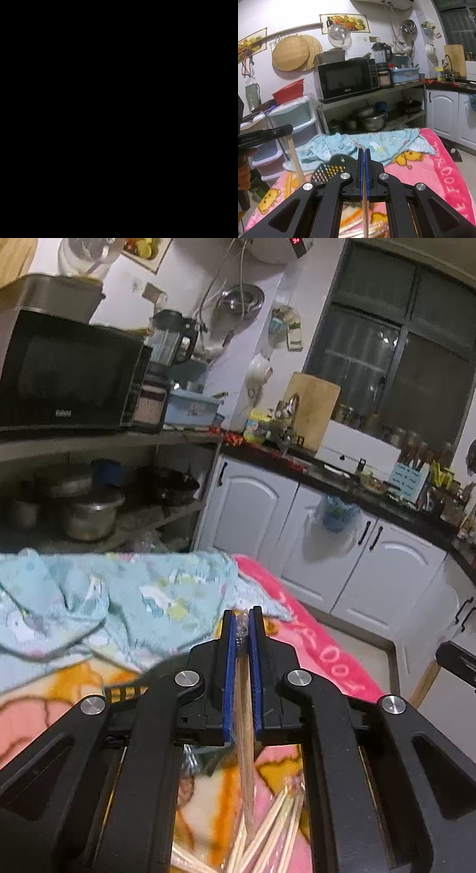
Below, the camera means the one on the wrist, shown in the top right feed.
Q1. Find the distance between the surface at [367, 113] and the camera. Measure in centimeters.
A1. Around 109.4 cm.

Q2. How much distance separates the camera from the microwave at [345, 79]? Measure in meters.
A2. It's 0.836 m away.

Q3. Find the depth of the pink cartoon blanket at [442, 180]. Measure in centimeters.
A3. Somewhere near 29.0 cm.

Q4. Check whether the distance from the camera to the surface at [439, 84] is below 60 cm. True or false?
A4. False.

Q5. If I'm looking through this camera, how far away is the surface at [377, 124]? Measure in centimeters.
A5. Depth: 104.4 cm.

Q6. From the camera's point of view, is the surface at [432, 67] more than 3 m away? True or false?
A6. False.

